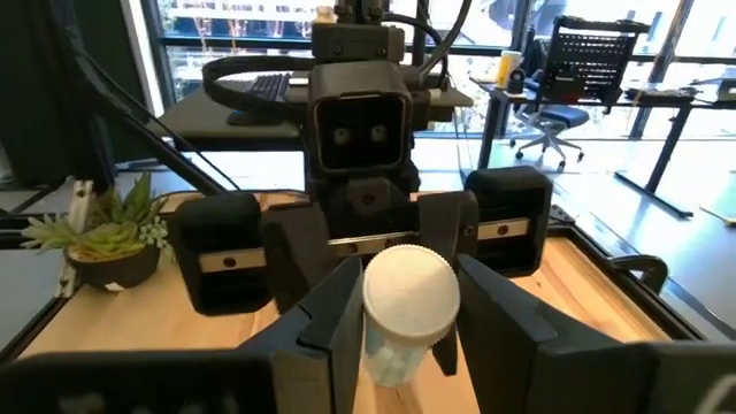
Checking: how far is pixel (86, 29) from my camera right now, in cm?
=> 253.2
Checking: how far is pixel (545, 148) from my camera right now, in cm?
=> 344.9
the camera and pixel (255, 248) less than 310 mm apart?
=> Yes
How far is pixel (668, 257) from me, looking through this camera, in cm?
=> 210.3
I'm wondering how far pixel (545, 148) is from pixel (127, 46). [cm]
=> 354.5
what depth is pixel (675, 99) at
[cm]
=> 220.7
